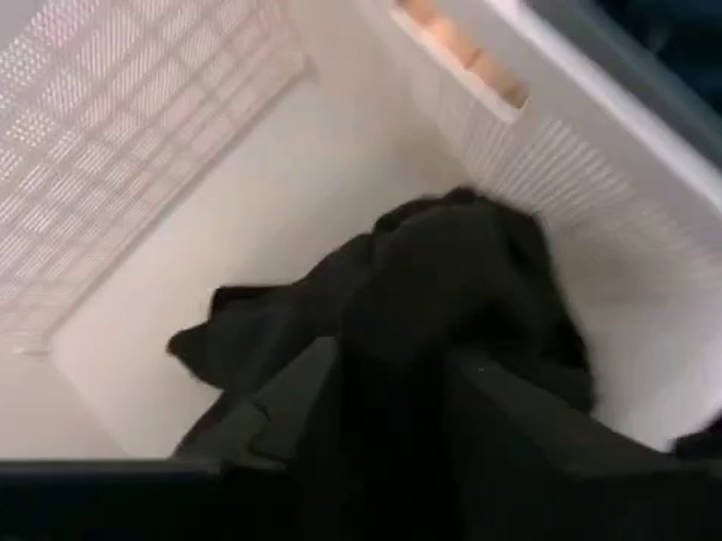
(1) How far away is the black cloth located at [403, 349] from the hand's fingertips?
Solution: 1.1 cm.
